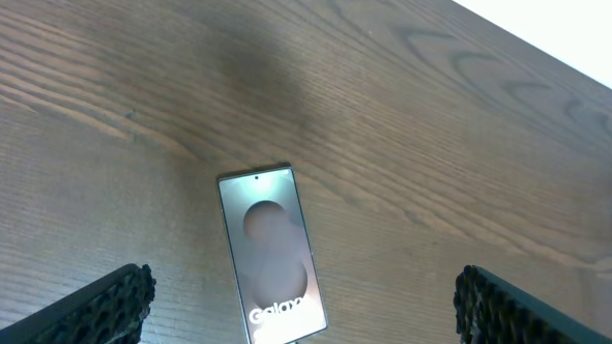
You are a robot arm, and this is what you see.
Operator: In gripper coordinates, how is the phone at x=285, y=316 offset from the fingertips, in metres?
Robot: Left by 0.018 m, down by 0.192 m, forward by 0.149 m.
